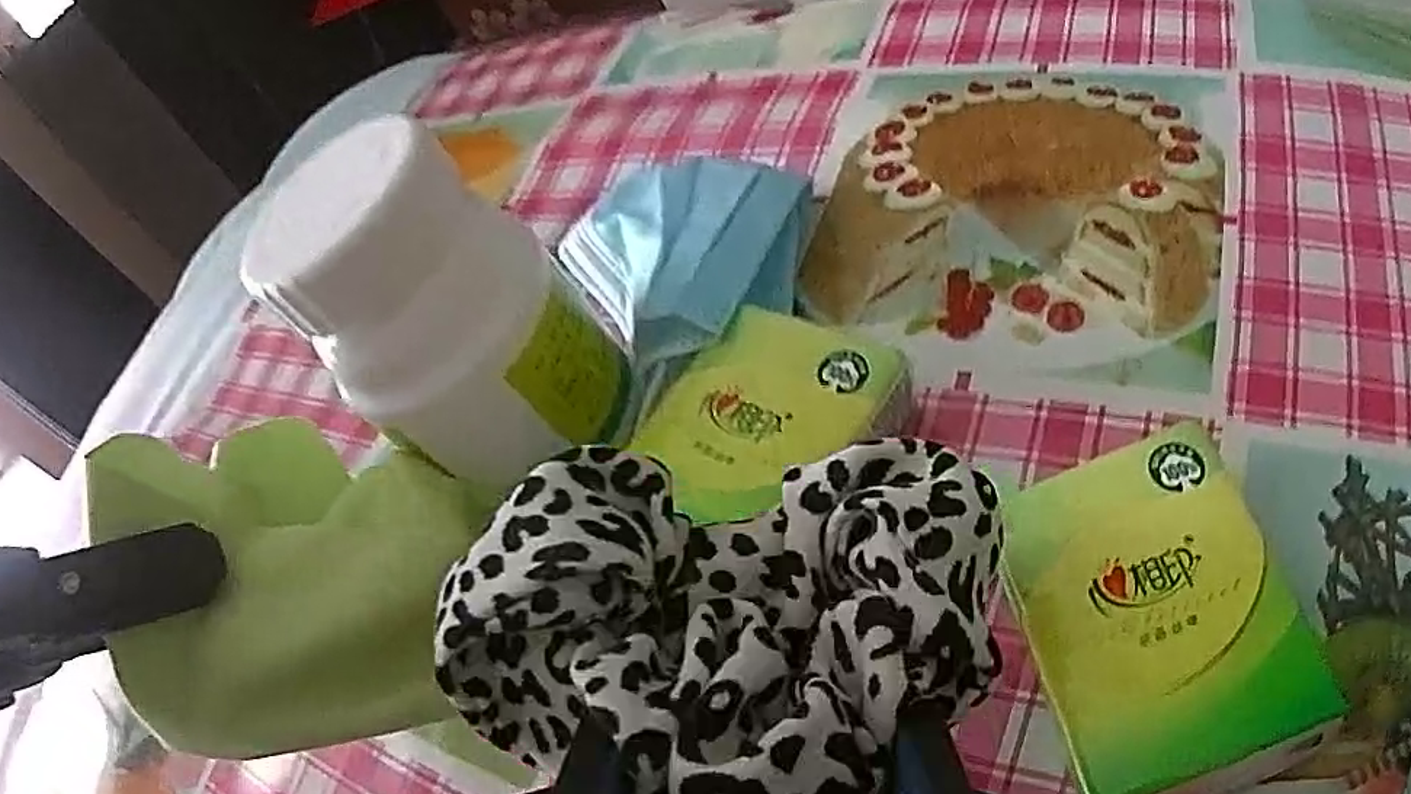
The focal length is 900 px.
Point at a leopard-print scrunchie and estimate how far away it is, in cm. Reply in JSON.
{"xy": [754, 659], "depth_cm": 11.4}
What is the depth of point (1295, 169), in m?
0.194
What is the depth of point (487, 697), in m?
0.123
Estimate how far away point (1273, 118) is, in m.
0.203
